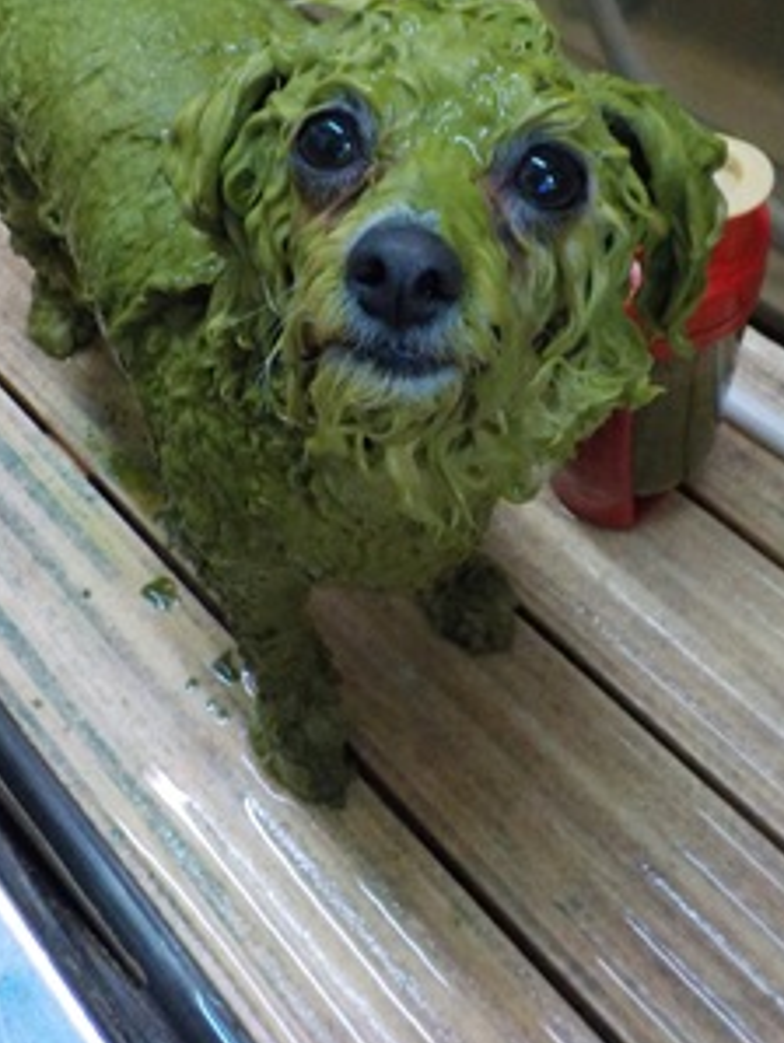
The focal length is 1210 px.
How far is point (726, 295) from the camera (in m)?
0.56
